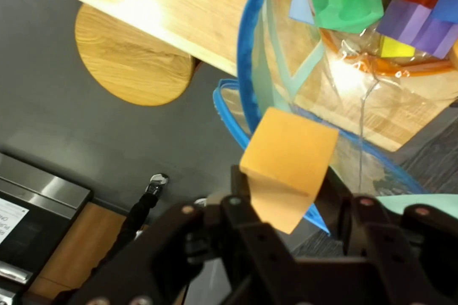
Identify whichever of the purple block @ (438,35) and the yellow block @ (395,49) lies farther from the camera. Answer in JSON.
=> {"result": "yellow block"}
How much jaw opening does the purple block @ (438,35) require (meters)? Answer in JSON.
=> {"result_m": 0.034}
How far from the camera would you say the green block @ (342,15) is (meters)? Answer in JSON.
=> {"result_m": 0.346}
